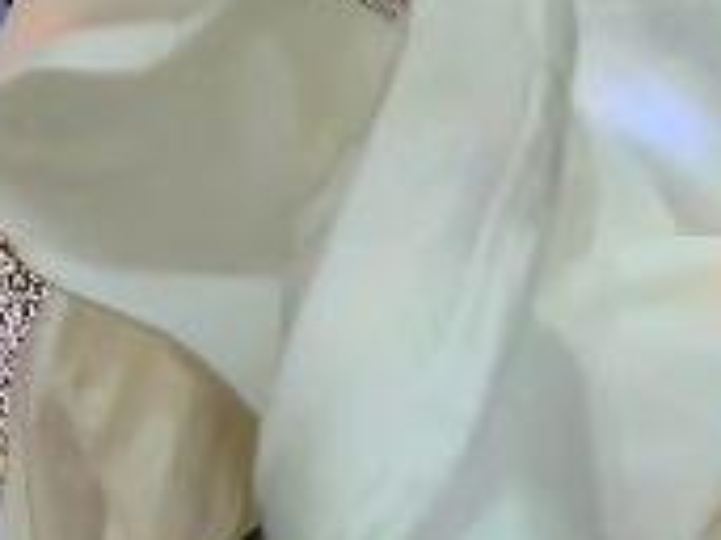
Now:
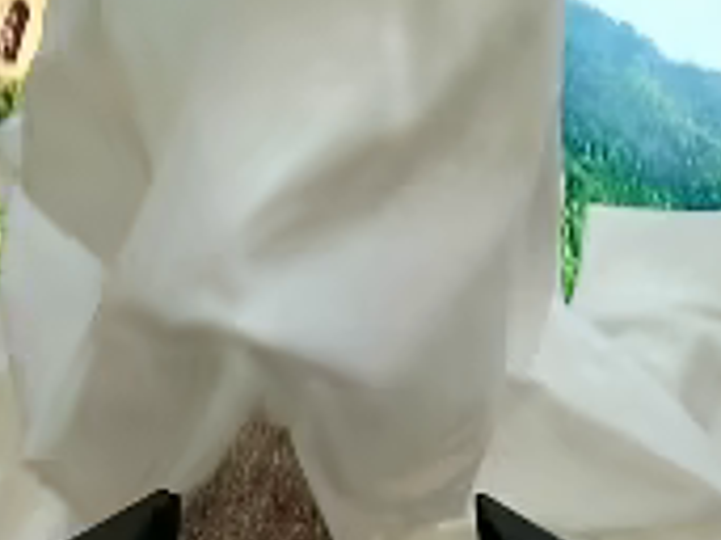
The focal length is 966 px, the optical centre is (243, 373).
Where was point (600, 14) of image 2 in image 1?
out of view
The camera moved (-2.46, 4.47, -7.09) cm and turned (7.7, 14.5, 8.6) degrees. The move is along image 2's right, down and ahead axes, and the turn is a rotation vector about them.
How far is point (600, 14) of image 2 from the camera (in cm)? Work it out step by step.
Match in image 1: out of view, so can't triangulate
Depth ≈ 52.8 cm
